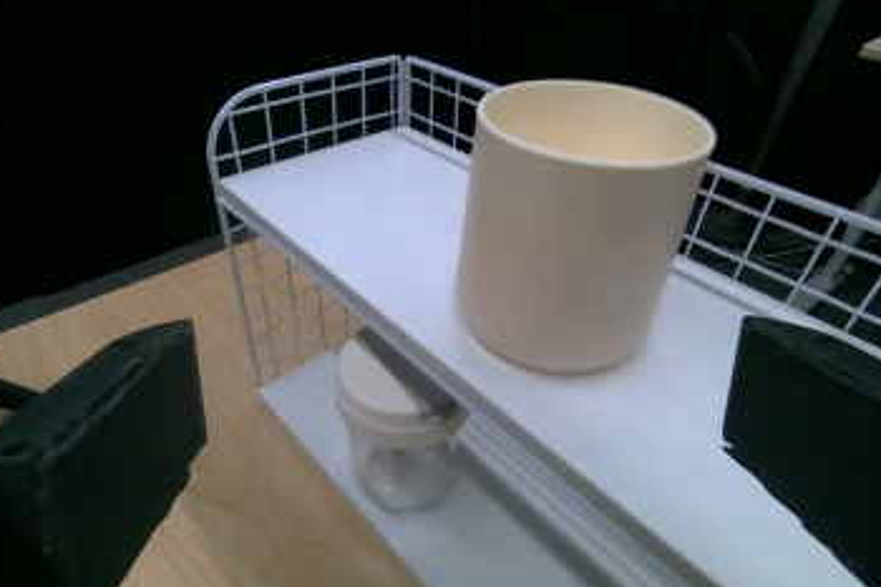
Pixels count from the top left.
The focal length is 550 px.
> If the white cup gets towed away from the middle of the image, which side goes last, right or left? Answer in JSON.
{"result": "left"}
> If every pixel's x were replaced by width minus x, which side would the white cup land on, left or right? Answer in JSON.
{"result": "left"}
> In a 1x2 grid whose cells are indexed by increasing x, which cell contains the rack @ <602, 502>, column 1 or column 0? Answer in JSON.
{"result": "column 1"}
